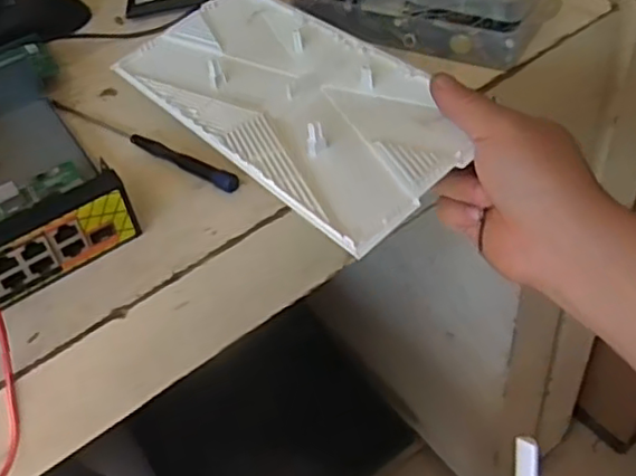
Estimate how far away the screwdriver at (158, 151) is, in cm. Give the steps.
Edge pixels: (53, 99), (236, 190)
Real span across the line of sight ≈ 13.7 cm
Apparent span = √((236 − 53)² + (190 − 99)²) = 204 px
Focal length ≈ 700 px
Distance from the camera = focal length × real span / apparent span = 700 × 13.7 / 204 = 47.0 cm
